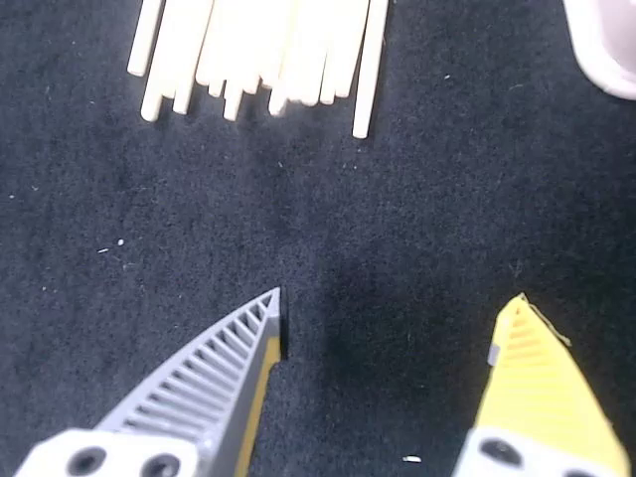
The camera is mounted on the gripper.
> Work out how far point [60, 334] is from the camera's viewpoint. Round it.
16 cm
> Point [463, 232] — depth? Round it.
14 cm
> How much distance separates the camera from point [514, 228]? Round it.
13 cm
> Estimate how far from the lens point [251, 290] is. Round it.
15 cm
